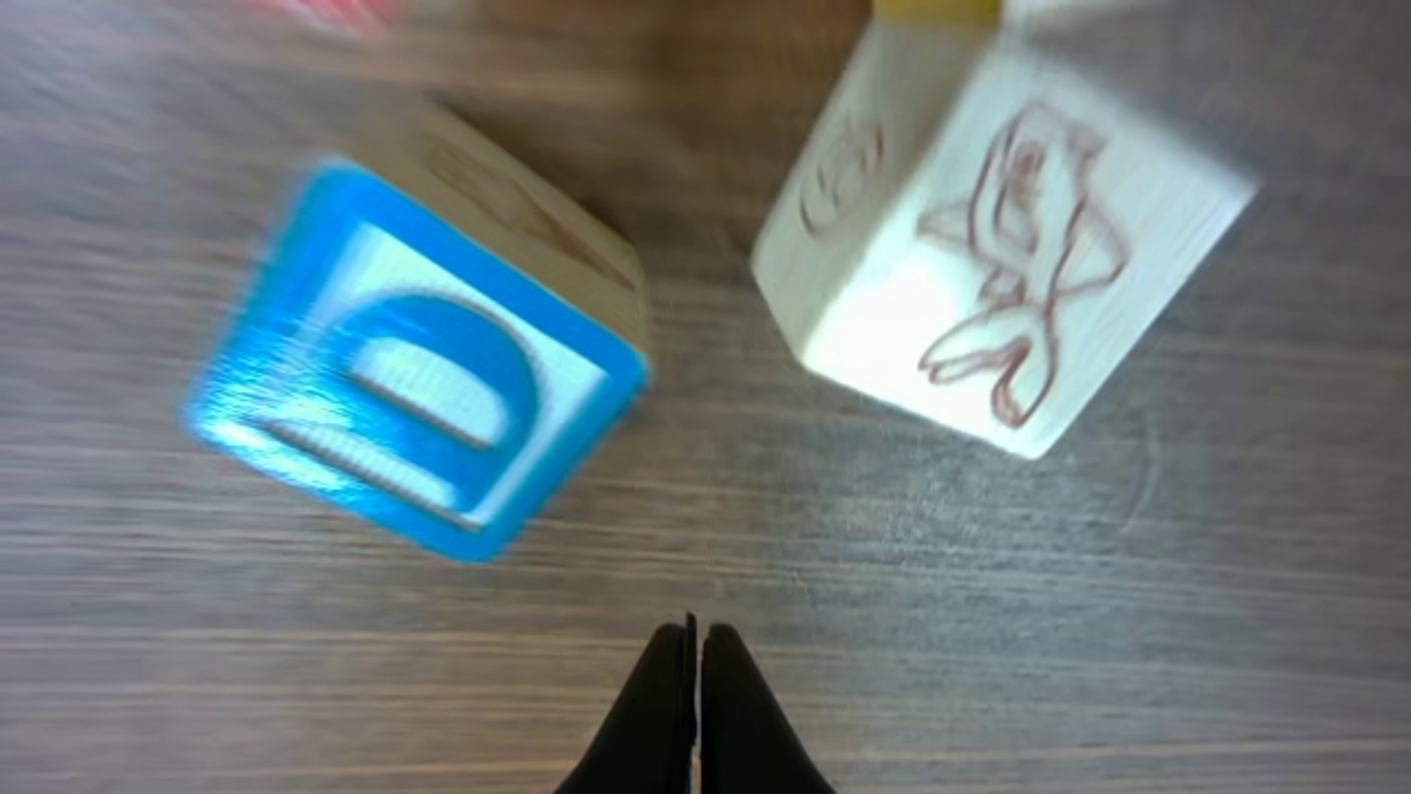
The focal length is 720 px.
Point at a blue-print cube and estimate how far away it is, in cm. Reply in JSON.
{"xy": [428, 373], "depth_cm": 6.1}
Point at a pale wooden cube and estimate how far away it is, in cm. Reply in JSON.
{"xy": [997, 223], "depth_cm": 5.9}
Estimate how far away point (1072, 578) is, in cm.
12.5
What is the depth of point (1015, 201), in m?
0.058
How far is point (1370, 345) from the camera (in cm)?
10.6
